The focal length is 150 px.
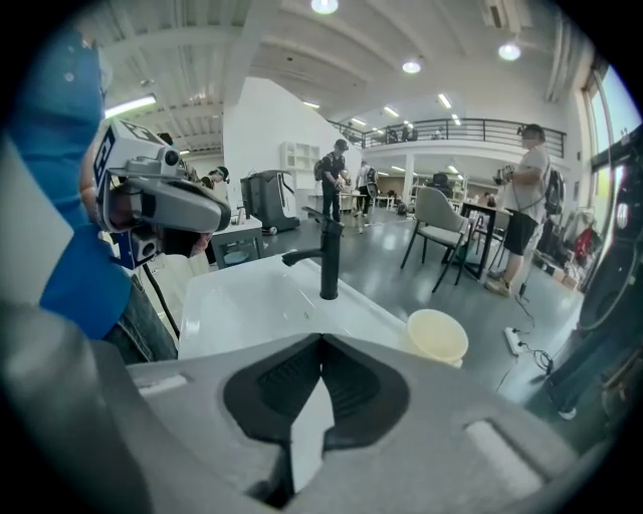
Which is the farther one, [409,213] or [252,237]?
[409,213]

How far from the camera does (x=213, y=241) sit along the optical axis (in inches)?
36.60

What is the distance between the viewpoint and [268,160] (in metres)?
2.935

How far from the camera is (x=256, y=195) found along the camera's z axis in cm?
233.6

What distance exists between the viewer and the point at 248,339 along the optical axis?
0.254 m

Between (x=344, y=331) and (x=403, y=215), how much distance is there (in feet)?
18.777

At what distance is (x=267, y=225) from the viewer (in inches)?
94.36

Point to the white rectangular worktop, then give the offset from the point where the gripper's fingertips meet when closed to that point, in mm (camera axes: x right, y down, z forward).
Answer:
[251,302], offset (-171, 59, 237)

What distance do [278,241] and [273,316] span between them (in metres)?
1.966

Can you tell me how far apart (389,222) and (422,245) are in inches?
70.33

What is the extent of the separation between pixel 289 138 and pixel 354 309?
4.147 metres

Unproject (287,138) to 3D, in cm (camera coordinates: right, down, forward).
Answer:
(-85.9, -287.3, 301.5)

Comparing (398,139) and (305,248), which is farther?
(398,139)

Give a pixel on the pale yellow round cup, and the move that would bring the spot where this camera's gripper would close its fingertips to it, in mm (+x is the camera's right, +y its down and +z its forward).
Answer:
[437, 337], offset (141, 42, 34)

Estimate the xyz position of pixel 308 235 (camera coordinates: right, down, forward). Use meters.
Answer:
(-0.240, -0.360, 2.438)

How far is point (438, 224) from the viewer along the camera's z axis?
94.0 centimetres

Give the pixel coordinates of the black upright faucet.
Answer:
[329,260]

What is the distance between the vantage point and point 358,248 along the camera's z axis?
201.1 cm

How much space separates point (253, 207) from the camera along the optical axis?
8.145 feet

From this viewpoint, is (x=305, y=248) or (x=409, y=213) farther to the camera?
(x=409, y=213)
